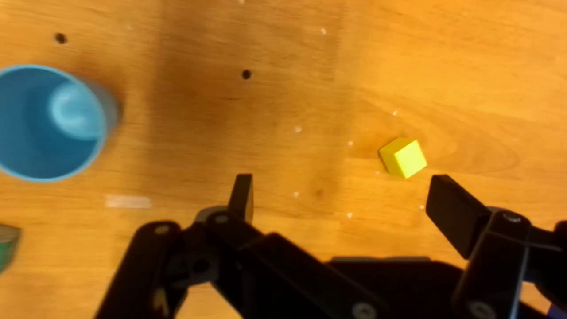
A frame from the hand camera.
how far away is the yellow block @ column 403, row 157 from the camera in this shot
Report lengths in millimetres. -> 336 mm.
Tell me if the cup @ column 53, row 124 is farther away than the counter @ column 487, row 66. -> No.
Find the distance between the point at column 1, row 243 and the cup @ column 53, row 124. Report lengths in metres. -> 0.117 m.
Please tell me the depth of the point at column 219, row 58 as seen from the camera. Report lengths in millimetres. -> 302 mm.
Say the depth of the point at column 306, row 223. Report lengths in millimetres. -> 362 mm.
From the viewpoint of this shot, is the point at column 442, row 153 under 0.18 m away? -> No.
